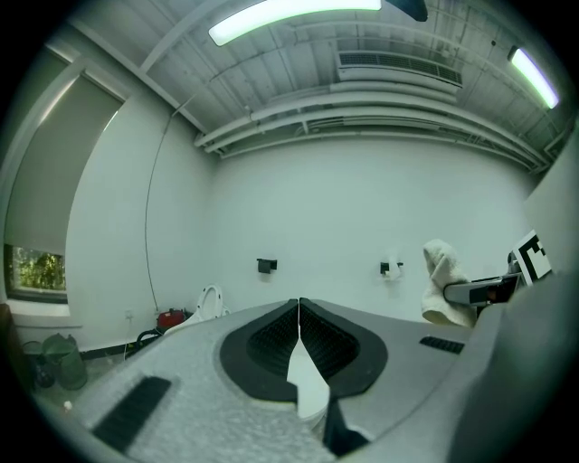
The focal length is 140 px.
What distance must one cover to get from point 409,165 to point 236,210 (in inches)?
78.60

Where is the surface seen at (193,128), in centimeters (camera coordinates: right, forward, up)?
(-137.5, 133.9, 140.6)

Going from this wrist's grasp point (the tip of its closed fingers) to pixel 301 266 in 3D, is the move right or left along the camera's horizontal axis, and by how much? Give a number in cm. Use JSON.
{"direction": "right", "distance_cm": 6.4}

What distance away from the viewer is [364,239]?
112.6cm

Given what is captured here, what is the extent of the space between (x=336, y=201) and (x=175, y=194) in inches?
70.92

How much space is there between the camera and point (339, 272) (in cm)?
113.8

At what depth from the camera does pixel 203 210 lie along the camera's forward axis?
165.6 cm

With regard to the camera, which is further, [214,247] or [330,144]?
[214,247]

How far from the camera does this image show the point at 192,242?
1493 mm

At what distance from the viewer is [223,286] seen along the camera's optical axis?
56.58 inches

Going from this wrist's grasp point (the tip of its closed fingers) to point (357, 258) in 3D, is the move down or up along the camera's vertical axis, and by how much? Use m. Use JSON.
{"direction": "down", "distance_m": 0.179}

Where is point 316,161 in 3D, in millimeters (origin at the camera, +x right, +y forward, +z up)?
(240, 1372, 764)

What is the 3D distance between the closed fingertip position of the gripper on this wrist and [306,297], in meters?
1.207

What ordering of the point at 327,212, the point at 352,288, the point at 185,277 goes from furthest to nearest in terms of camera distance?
the point at 185,277, the point at 327,212, the point at 352,288

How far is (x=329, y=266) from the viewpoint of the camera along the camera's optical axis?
1.170 metres

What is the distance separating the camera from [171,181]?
1204 millimetres

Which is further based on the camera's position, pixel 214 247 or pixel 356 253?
pixel 214 247

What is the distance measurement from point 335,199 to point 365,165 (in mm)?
498

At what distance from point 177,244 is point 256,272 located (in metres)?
1.009

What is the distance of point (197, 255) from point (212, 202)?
2.459 ft

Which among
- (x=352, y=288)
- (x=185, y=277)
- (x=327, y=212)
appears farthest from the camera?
(x=185, y=277)

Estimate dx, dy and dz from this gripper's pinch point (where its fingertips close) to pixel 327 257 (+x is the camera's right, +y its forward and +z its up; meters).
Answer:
(0.288, 1.079, -0.177)

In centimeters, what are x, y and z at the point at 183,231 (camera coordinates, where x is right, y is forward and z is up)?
(-133.6, 138.1, -0.4)

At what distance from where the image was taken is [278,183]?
145.2 cm

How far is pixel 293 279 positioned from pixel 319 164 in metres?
1.217

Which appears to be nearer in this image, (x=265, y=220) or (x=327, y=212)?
(x=327, y=212)

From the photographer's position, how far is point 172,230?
4.100 ft
